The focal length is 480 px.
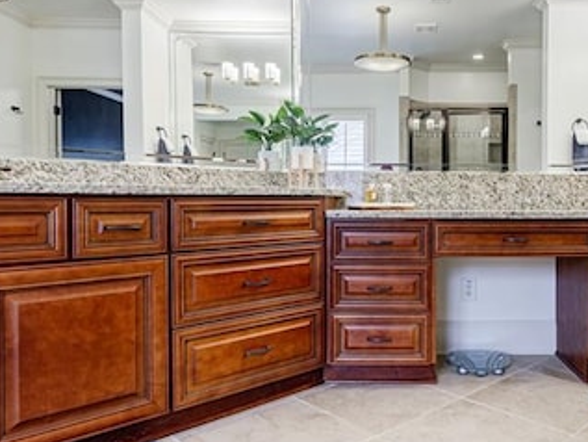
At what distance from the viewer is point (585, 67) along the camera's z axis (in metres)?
2.47

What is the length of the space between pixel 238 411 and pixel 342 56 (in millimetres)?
1872

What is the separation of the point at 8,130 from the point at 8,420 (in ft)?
3.56

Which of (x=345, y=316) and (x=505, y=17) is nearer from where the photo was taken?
(x=345, y=316)

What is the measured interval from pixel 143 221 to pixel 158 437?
0.74 metres

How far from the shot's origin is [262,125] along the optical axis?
101 inches

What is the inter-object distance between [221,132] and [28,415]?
1489mm

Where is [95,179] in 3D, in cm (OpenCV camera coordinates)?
(-78, -17, 221)

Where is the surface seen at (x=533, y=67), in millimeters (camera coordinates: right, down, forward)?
(1366, -875, 2505)

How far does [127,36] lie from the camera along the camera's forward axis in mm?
2320

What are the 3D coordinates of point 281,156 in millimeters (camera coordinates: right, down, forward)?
(-39, -345, 2662)

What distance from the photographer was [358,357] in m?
2.12

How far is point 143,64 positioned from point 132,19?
193 millimetres

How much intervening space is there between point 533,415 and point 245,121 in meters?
1.93

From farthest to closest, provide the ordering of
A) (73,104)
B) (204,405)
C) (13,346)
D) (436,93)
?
(436,93), (73,104), (204,405), (13,346)

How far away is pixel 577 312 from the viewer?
208 cm

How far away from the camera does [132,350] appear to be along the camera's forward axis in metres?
1.69

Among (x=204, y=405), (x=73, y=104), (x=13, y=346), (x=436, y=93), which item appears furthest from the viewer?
(x=436, y=93)

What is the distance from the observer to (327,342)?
215cm

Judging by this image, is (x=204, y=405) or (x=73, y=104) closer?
(x=204, y=405)

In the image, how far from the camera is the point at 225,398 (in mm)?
1916

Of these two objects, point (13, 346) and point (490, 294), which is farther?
point (490, 294)

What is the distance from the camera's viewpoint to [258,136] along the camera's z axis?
8.33ft
